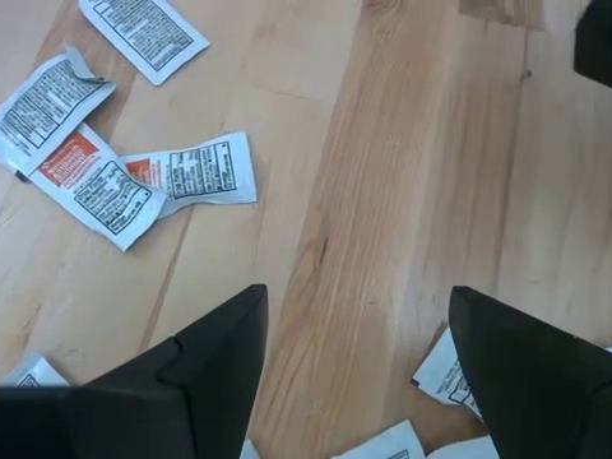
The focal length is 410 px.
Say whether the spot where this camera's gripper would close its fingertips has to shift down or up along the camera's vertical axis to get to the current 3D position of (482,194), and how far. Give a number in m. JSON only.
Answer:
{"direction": "up", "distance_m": 0.033}

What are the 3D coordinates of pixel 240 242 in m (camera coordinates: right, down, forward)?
(-0.025, 0.005, 0.160)

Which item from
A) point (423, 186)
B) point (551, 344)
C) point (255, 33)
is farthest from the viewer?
point (255, 33)

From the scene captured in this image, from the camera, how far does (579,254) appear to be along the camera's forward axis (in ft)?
0.511

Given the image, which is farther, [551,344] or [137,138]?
[137,138]

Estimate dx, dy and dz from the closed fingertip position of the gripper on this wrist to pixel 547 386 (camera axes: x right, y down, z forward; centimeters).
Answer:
(2.5, 0.7, -4.3)

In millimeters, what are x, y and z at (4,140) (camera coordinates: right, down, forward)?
(-123, -36, 172)

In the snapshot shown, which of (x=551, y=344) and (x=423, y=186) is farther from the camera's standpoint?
(x=423, y=186)

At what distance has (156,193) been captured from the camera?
0.529ft

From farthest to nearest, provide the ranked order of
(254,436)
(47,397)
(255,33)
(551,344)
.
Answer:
(255,33) > (254,436) > (551,344) > (47,397)

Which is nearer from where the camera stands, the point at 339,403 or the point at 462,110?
the point at 339,403

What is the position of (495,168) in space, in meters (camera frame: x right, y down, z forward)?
(0.077, -0.025, 0.166)

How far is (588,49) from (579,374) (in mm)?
87

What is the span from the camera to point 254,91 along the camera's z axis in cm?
17.7

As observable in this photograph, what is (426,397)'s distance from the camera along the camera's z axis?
0.471 ft

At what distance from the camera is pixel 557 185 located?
6.42 inches

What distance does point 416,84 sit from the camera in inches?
6.95

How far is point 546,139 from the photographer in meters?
0.169

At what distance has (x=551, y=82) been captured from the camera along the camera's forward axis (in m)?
0.175

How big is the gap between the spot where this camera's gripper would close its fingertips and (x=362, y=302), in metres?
0.046

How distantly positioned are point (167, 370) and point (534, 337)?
0.207 ft

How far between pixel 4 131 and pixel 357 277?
0.156 metres

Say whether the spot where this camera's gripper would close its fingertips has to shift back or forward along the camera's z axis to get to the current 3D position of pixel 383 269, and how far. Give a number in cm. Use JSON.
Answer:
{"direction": "forward", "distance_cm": 4.7}

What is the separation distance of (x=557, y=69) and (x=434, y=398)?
5.89 inches

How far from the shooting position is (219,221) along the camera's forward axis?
162 millimetres

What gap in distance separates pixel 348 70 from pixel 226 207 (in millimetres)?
80

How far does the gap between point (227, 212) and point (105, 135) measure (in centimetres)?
6.2
